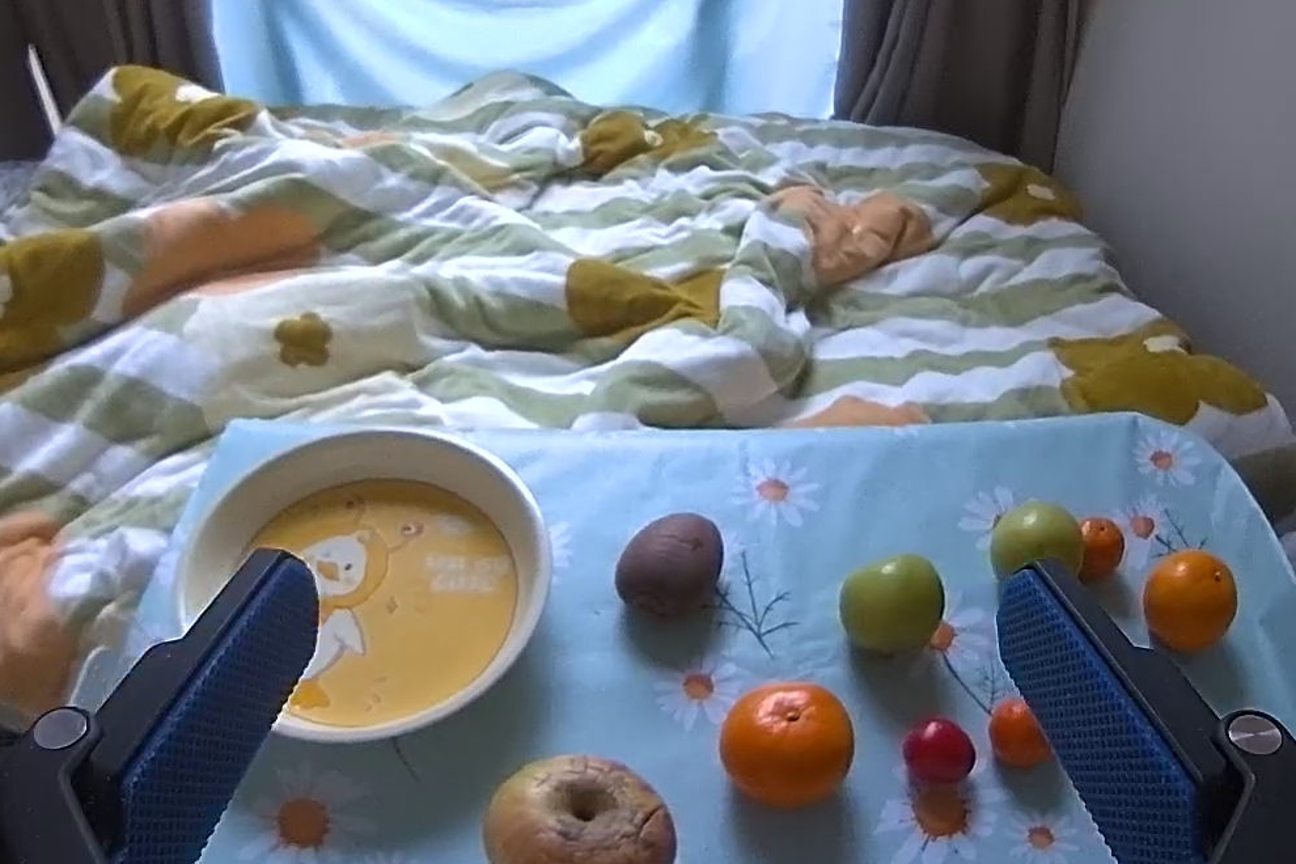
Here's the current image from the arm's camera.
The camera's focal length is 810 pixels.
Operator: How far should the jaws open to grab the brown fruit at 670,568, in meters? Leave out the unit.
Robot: 0.051
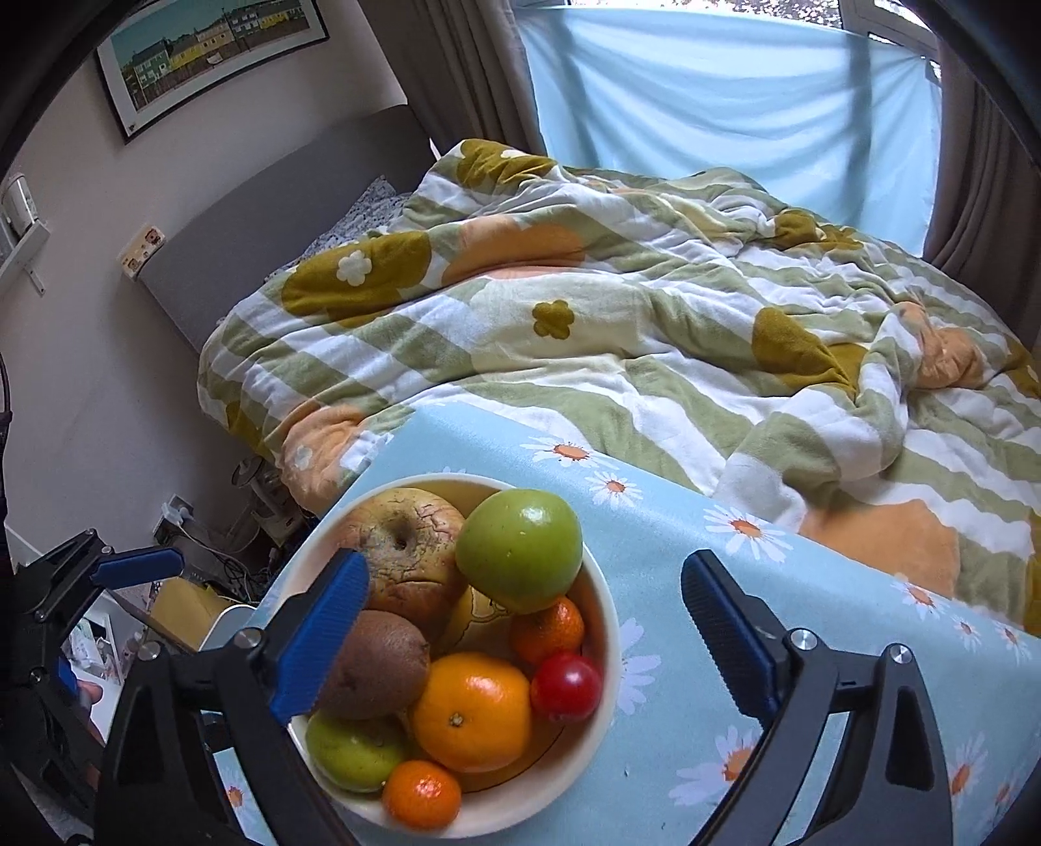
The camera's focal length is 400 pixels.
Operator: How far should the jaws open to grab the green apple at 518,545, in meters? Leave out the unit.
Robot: 0.051
